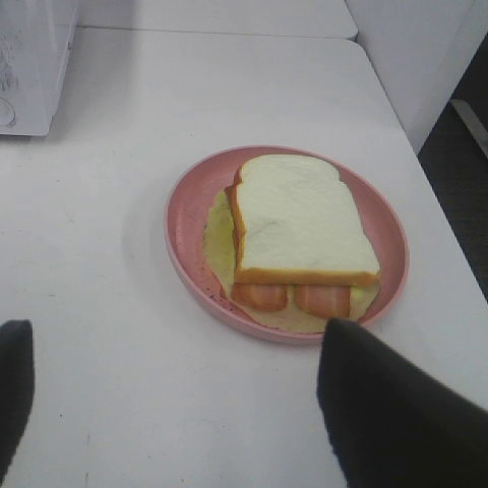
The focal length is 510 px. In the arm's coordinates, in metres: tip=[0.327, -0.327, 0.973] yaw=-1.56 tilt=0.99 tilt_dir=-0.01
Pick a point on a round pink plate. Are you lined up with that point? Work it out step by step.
Round pink plate: pixel (189, 239)
Spot straight below the gripper: below the image
Error right in the image ≈ 0.028 m
Error up in the image ≈ 0.207 m
Image right, in the arm's axes = (cos(yaw), sin(yaw)) = (cos(-1.56), sin(-1.56)) = (0.011, -1.000)
Image up, in the arm's axes = (-sin(yaw), cos(yaw)) = (1.000, 0.011)
Move = error right · image right + error up · image up = 0.028 · (0.011, -1.000) + 0.207 · (1.000, 0.011) = (0.207, -0.026) m
New position = tip + move = (0.327, -0.327) + (0.207, -0.026) = (0.534, -0.353) m
Length of the move = √(0.207² + (-0.026)²) = 0.209 m
Lined up (within 0.02 m)? 0.209 ≥ 0.02, so no
